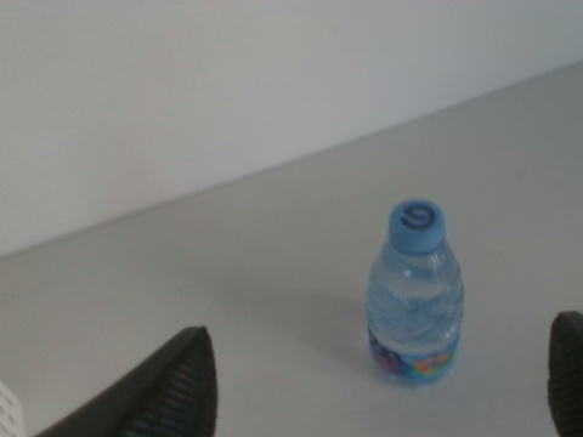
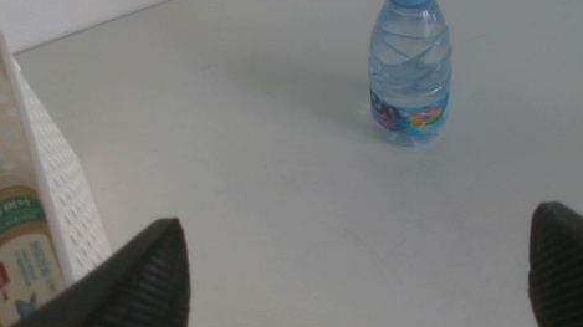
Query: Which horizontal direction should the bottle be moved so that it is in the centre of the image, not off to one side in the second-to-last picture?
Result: left
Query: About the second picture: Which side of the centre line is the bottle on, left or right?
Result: right
